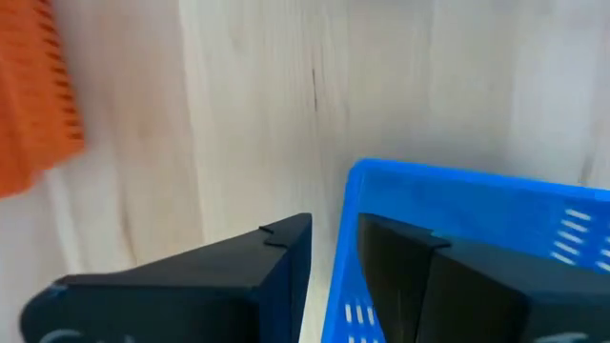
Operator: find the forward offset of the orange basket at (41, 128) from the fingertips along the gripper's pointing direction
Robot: 4.4 cm
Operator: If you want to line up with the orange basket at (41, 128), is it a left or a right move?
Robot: left
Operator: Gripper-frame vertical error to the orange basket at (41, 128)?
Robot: 2.7 cm up
